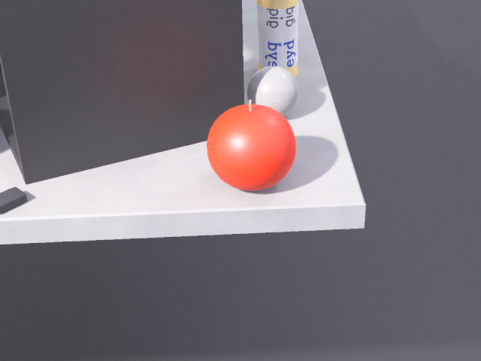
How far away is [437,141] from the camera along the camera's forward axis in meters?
2.090

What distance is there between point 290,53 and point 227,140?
0.267 metres

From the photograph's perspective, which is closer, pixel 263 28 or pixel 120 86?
pixel 120 86

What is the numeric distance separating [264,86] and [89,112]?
18.9cm

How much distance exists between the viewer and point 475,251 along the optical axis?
66.74 inches

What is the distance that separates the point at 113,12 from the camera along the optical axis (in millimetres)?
735

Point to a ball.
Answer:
(273, 89)

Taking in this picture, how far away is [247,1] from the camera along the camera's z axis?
1.200m

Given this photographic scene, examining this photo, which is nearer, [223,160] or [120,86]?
[223,160]

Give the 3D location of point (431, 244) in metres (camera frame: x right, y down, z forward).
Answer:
(0.407, 0.135, 1.721)

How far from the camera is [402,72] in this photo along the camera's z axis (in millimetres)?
2451

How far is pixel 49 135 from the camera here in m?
0.768

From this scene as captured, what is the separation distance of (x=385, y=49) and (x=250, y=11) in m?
1.519

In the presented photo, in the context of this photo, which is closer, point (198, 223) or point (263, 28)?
point (198, 223)

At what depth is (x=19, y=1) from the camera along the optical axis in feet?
2.278

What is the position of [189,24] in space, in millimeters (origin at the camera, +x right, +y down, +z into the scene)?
(-49, -149, 773)

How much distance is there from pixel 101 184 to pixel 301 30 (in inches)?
17.30

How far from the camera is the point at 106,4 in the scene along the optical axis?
0.729 metres
